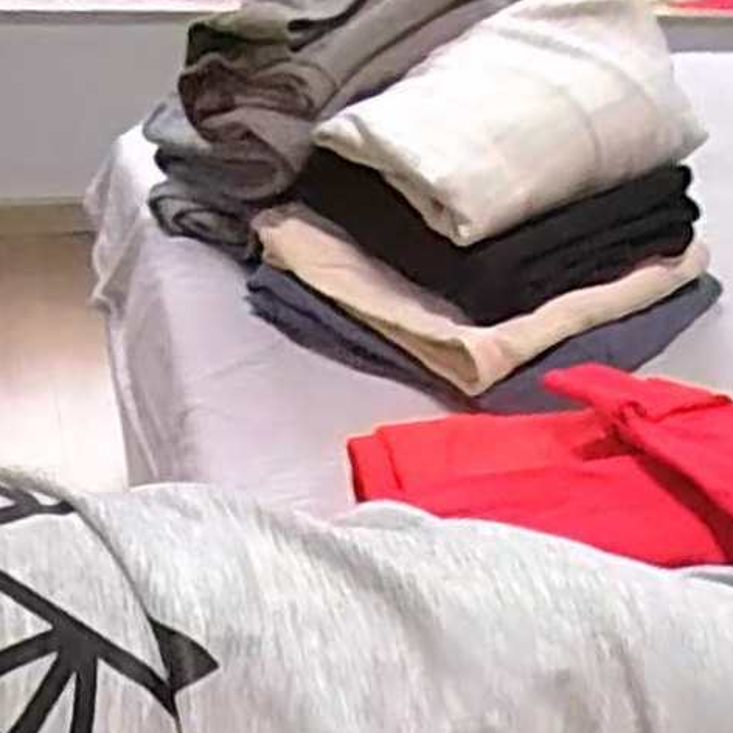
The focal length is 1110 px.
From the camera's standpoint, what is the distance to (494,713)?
21.3cm

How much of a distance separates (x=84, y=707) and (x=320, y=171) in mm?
533

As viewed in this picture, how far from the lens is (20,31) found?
1730mm

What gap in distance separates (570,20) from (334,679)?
0.566 m

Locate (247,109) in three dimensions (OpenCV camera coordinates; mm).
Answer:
(-71, -155, 702)

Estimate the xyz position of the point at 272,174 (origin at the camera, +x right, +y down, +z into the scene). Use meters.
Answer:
(-0.057, -0.118, 0.713)

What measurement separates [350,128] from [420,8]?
0.098 metres

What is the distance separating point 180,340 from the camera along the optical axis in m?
0.699

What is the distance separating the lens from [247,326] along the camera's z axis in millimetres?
711

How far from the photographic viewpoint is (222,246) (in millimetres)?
774

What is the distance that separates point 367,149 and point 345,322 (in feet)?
0.326

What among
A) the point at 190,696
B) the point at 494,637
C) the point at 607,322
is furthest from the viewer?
the point at 607,322

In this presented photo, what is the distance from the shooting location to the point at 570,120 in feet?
2.035

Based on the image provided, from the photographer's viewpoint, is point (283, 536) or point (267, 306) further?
point (267, 306)

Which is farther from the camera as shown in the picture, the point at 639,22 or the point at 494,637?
the point at 639,22

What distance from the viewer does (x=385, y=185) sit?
25.61 inches

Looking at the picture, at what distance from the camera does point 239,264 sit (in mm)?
757

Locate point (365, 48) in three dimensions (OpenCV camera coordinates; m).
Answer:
(0.001, -0.189, 0.690)

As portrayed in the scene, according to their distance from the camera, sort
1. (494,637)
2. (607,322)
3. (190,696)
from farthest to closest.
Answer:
1. (607,322)
2. (494,637)
3. (190,696)

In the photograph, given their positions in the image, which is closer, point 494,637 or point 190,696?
point 190,696

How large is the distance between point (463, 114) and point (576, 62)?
0.250ft

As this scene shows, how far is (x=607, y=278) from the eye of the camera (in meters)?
0.648

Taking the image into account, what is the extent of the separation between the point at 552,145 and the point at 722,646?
1.396 feet
